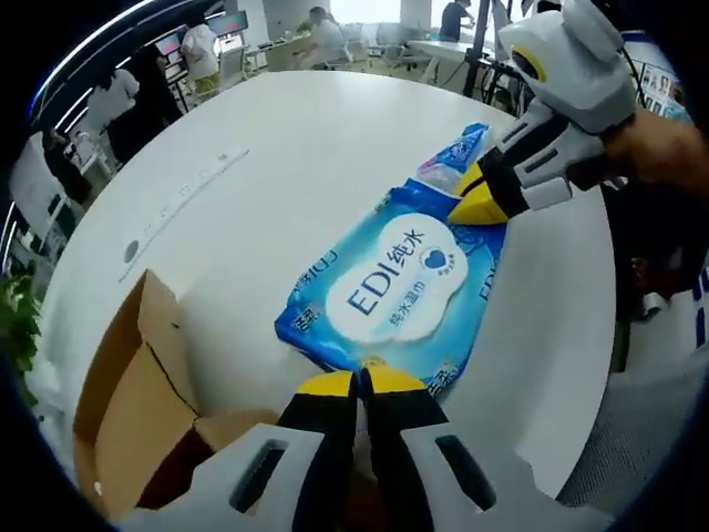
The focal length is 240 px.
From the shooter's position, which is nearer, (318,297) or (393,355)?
(393,355)

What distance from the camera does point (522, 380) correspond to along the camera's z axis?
13.9cm

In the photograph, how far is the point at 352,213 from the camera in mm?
226

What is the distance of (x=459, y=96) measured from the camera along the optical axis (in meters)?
0.41

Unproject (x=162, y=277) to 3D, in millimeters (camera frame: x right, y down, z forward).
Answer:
(-232, 16, 197)

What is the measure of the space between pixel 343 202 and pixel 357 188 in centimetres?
2.4

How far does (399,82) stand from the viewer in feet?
1.48

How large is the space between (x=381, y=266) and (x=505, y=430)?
0.541 ft

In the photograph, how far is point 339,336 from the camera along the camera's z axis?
133 mm

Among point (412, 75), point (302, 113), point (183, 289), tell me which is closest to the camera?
point (183, 289)

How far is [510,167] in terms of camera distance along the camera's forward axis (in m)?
0.12

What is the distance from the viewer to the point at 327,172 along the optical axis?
26.1cm

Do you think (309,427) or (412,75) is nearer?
(309,427)

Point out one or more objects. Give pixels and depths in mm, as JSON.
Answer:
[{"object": "white table", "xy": [299, 143], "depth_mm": 300}, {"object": "blue wipes pack", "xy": [397, 283], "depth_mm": 150}]

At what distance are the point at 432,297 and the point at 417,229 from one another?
5.5cm

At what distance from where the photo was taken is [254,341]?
165 millimetres

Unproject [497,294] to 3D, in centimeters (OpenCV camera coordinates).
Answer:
(11.8, 2.7, 17.8)

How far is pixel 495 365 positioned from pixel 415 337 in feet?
0.28
